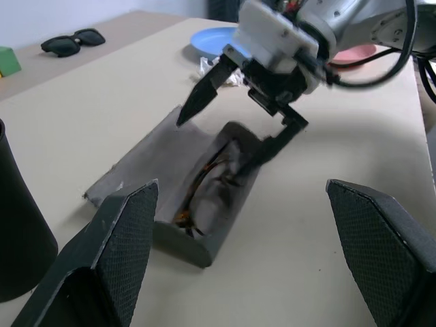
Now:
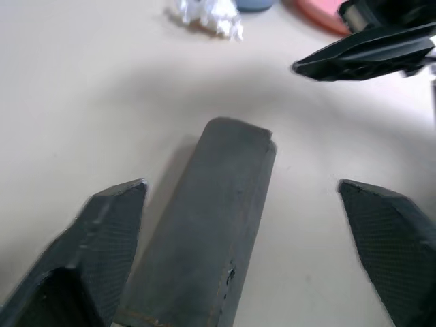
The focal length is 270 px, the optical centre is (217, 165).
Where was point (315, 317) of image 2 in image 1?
[308, 239]
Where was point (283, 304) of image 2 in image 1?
[283, 234]
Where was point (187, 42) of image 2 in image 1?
hidden
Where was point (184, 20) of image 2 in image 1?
hidden
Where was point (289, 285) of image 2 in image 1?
[288, 223]
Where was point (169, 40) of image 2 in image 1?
hidden
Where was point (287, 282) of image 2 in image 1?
[285, 221]
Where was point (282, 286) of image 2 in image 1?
[282, 224]
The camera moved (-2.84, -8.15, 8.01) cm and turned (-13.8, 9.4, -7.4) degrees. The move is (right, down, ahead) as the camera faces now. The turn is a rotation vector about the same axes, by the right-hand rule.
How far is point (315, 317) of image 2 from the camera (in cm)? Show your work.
Match in image 1: (308, 239)
Lens distortion: small
With the camera's turn undone = (308, 239) rotated by (13.8, -9.4, 7.4) degrees = (253, 178)
Parallax in y = 178 - 317 = -139 px
Pixels from centre = 178 - 165 = 13 px
Depth = (focal length · move down - pixels from centre · move ahead) / parallax = (270 · (-8.15) - 13 · 8.01) / (-139) = (-2200.5 - 104.13) / (-139) = -2304.63 / (-139) = 16.6 cm
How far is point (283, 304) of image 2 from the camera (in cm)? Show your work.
Match in image 1: (283, 234)
Lens distortion: small
With the camera's turn undone = (283, 234) rotated by (13.8, -9.4, 7.4) degrees = (231, 171)
Parallax in y = 171 - 304 = -133 px
Pixels from centre = 171 - 165 = 6 px
Depth = (focal length · move down - pixels from centre · move ahead) / parallax = (270 · (-8.15) - 6 · 8.01) / (-133) = (-2200.5 - 48.06) / (-133) = -2248.56 / (-133) = 16.9 cm
